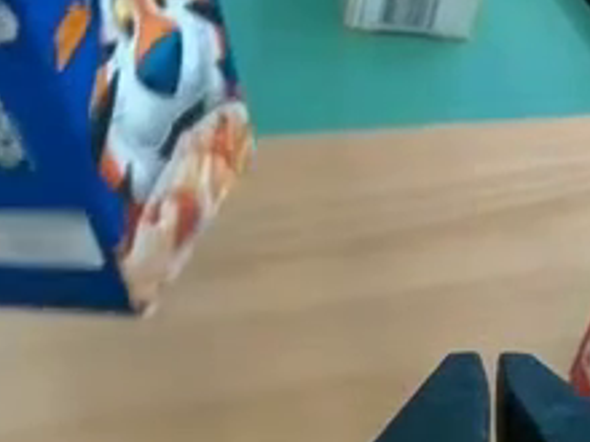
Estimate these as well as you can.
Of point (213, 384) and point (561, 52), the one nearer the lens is point (213, 384).
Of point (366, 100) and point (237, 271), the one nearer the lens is point (237, 271).
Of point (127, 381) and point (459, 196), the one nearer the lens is point (127, 381).
